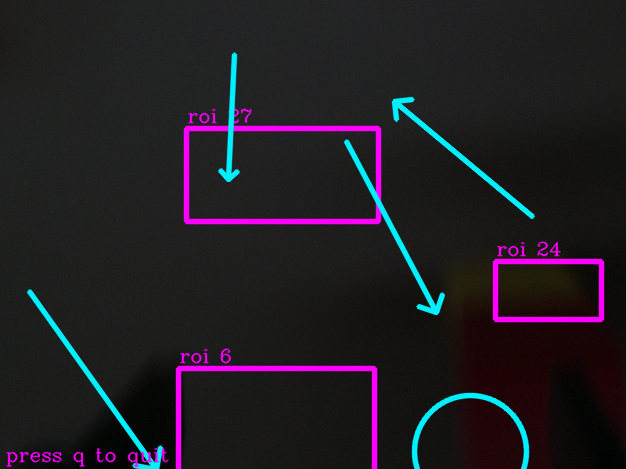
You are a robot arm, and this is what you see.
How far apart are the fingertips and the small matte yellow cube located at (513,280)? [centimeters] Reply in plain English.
It measures 10.0 centimeters.
